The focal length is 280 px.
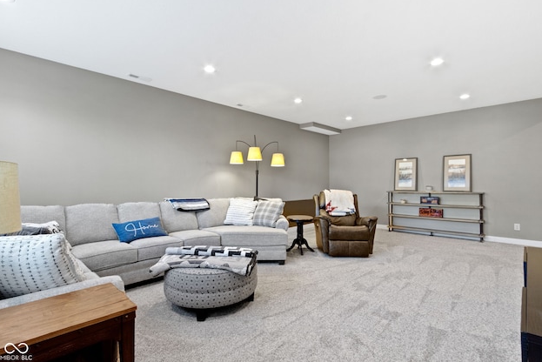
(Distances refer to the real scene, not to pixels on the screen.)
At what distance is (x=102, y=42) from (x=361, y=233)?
397cm

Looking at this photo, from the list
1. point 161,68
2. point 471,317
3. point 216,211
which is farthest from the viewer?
point 216,211

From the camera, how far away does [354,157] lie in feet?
23.4

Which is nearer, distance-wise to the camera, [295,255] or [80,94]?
[80,94]

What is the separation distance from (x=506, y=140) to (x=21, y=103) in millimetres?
7431

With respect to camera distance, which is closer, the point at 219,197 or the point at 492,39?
the point at 492,39

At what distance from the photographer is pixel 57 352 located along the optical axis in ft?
3.35

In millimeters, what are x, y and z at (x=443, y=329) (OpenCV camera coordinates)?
(1319, 1137, 2120)

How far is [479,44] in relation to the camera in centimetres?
289

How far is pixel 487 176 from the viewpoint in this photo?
5.30m

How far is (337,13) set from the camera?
2361 millimetres

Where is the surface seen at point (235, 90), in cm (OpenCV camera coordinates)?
(-56, -140, 431)

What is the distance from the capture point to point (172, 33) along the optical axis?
2.68 meters

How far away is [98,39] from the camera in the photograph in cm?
281

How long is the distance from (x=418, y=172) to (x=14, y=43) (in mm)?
6901

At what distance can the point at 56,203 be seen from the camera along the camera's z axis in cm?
335

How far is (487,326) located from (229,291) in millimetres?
2050

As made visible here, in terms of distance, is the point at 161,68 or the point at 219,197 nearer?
the point at 161,68

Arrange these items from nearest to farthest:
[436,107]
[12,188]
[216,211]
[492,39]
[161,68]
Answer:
[12,188], [492,39], [161,68], [216,211], [436,107]

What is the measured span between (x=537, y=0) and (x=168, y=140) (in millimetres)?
4371

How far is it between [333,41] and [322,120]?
3559 mm

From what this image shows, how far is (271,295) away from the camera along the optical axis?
274 centimetres

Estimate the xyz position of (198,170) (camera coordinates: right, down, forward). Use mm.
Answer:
(-1237, -171, 4732)
